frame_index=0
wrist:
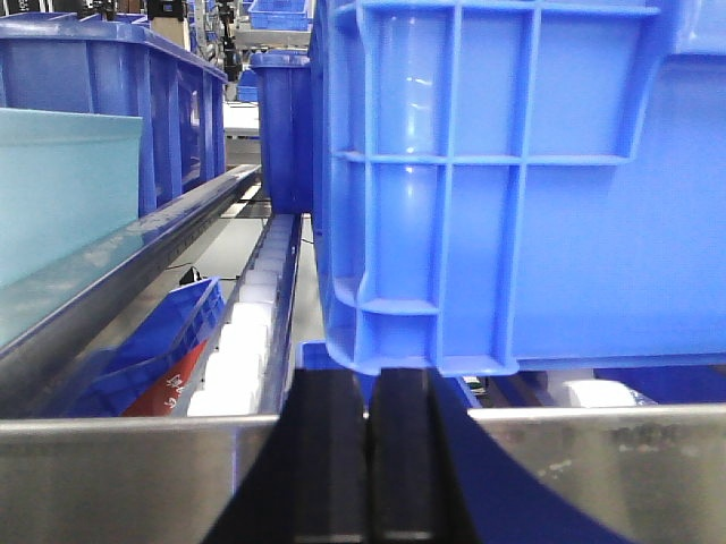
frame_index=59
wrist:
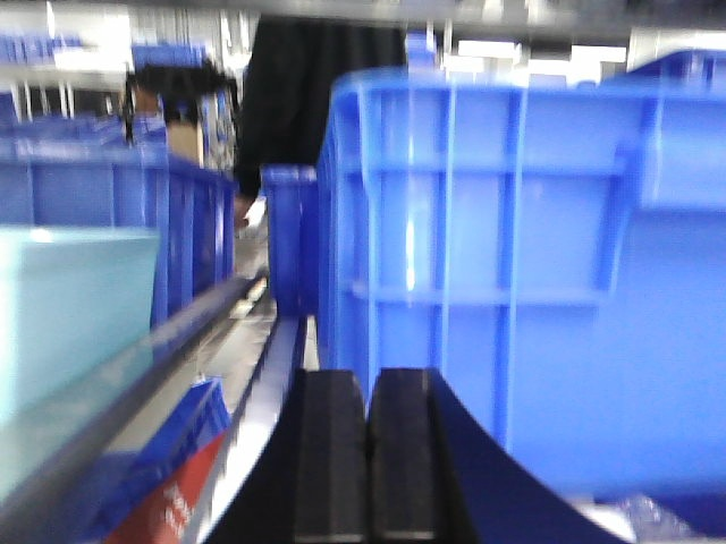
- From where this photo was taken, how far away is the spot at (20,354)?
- 0.294m.
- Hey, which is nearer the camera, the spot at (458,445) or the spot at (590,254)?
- The spot at (458,445).
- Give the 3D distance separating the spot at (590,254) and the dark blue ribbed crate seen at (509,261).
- 0.036m.
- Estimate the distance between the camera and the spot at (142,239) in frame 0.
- 0.403m.
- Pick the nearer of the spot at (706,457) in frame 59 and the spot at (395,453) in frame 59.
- The spot at (395,453) in frame 59.
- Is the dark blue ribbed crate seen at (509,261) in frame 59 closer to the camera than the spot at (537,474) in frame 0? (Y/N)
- N.
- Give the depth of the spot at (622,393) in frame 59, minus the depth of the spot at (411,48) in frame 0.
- 0.057m.
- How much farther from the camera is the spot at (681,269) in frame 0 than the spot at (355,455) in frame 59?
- 0.157m.
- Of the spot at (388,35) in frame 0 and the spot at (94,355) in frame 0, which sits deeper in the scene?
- The spot at (94,355) in frame 0.
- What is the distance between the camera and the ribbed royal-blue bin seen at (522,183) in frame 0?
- 0.214m.
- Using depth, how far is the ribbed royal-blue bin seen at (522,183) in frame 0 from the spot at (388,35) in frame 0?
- 0.074m.
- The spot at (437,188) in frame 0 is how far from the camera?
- 0.216m.
